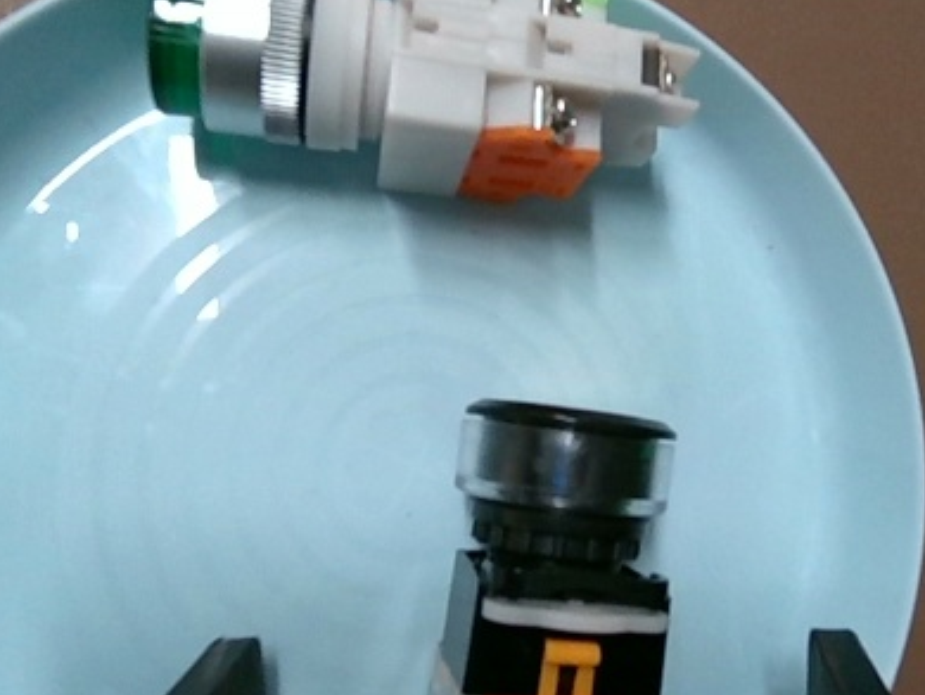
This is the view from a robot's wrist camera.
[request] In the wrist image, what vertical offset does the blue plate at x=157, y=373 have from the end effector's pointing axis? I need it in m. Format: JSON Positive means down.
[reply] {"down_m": -0.053}
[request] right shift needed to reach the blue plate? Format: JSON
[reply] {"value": false}
